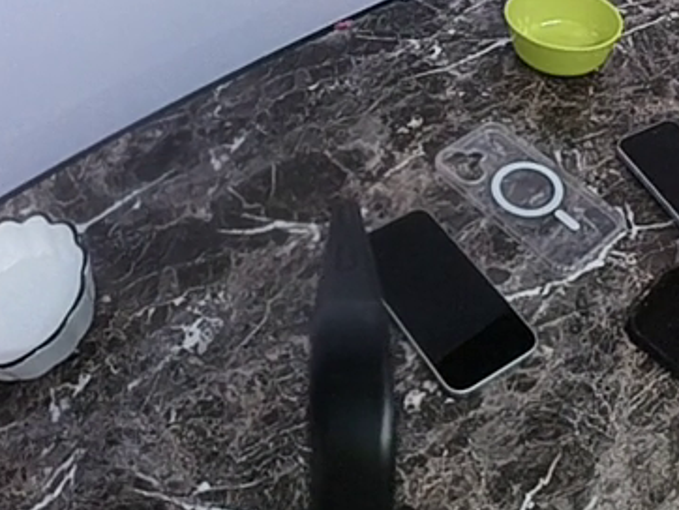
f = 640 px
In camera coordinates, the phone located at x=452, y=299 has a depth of 43.4 cm.
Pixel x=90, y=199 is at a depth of 54.2 cm.
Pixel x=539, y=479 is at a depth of 36.1 cm.
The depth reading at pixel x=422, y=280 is 44.7 cm.
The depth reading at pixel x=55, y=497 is 38.3 cm.
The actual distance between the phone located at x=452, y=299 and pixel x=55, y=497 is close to 30.2 cm.
